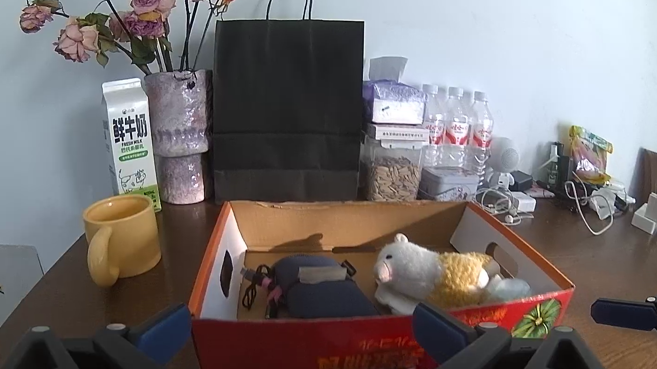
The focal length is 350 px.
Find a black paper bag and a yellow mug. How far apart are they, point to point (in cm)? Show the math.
Black paper bag: at (288, 109), depth ≈ 56.5 cm
Yellow mug: at (122, 235), depth ≈ 36.1 cm
Gap in the image plane ≈ 27.2 cm
Depth gap = 56.5 - 36.1 = 20.4 cm
Total distance = √(gap in the image plane² + depth gap²) = √(27.2² + 20.4²) = 34.0 cm
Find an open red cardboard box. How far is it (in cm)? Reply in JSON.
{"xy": [351, 351], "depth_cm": 23.6}
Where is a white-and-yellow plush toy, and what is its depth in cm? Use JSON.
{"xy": [435, 274], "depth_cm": 30.3}
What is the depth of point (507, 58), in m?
0.639
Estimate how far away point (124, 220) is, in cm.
35.9
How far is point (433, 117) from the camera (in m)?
0.656
